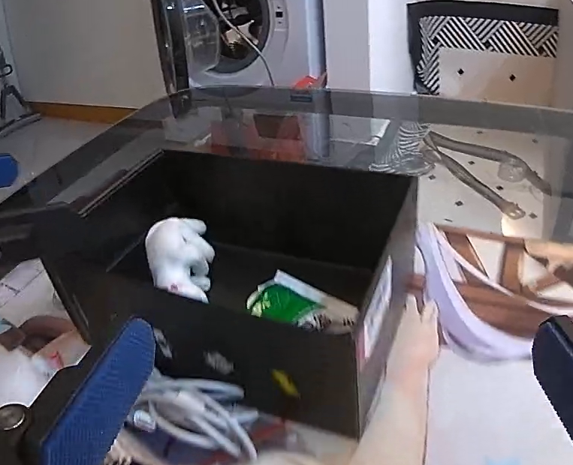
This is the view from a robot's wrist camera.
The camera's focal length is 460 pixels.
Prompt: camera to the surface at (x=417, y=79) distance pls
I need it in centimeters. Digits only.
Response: 159.8

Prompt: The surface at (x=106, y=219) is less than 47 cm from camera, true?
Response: yes

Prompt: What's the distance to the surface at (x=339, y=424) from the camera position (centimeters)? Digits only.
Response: 19.5

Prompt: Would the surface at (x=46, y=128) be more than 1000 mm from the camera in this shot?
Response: yes

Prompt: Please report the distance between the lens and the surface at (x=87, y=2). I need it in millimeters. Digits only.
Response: 1575

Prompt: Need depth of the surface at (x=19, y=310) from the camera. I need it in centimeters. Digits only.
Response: 29.6

